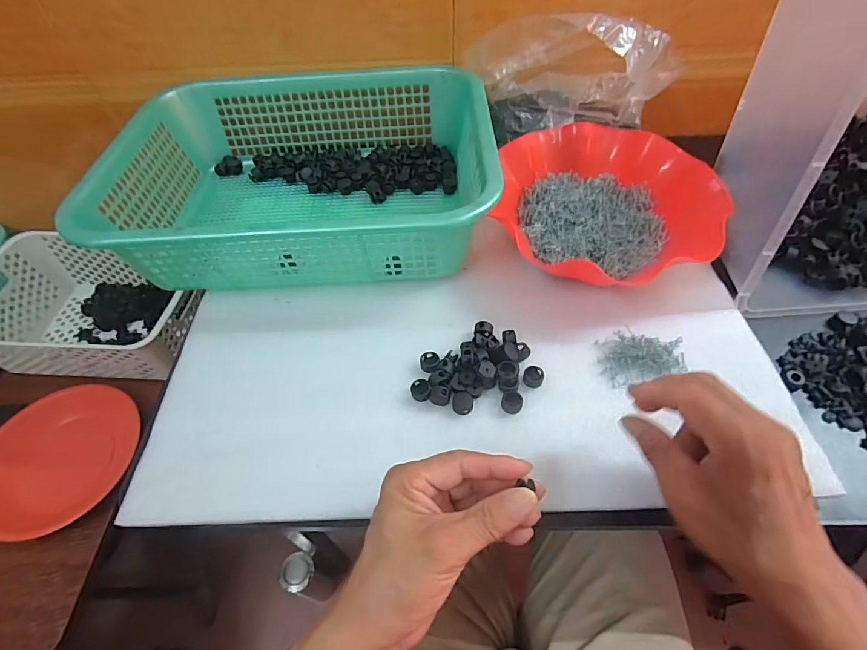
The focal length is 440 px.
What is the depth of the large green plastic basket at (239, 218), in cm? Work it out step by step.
Endpoints: (58, 208), (501, 178)
Real span ≈ 48.7 cm
Span in pixels = √((501 - 58)² + (208 - 178)²) = 444 px
Distance from the camera = focal length × real span / span in pixels = 440 × 48.7 / 444 = 48.3 cm
